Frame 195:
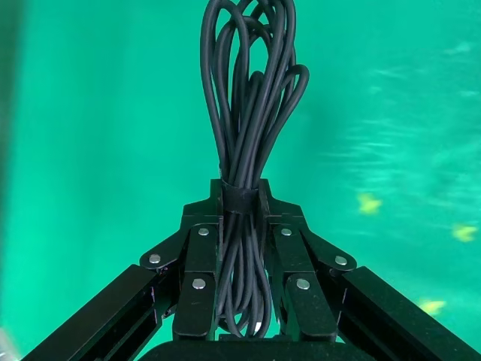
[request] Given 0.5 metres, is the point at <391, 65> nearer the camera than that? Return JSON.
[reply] {"value": true}
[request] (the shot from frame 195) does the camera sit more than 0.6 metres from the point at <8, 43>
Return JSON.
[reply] {"value": false}
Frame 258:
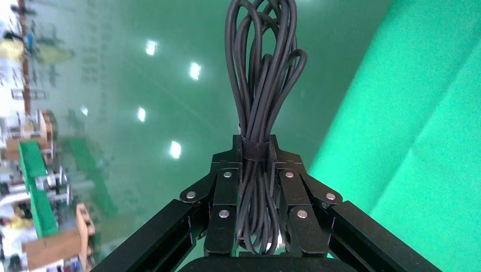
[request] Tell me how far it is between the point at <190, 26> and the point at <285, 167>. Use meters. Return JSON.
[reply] {"value_m": 0.574}
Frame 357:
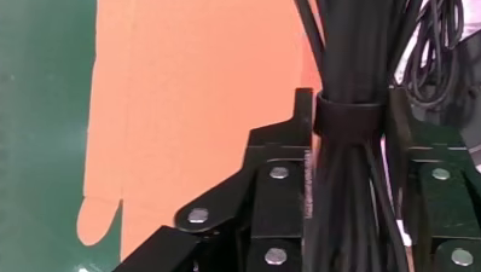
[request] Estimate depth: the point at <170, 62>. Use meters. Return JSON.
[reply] {"value_m": 0.457}
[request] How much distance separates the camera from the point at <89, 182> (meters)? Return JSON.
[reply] {"value_m": 0.569}
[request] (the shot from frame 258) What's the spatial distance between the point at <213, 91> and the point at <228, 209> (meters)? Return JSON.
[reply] {"value_m": 0.507}
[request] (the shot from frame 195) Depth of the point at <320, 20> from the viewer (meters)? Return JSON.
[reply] {"value_m": 0.231}
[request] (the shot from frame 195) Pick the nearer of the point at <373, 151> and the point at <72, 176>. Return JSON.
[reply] {"value": "point at <373, 151>"}
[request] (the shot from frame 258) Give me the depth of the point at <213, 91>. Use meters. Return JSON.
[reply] {"value_m": 0.580}
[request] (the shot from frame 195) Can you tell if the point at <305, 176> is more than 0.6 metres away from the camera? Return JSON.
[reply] {"value": false}
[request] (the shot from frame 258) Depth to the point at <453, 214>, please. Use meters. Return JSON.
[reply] {"value_m": 0.319}
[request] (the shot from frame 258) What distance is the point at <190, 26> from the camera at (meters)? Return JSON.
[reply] {"value_m": 0.602}
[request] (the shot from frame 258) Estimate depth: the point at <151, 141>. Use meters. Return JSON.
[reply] {"value_m": 0.815}
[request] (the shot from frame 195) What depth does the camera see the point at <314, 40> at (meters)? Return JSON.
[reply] {"value_m": 0.234}
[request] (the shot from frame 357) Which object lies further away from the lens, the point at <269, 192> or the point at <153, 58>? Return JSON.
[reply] {"value": "point at <153, 58>"}
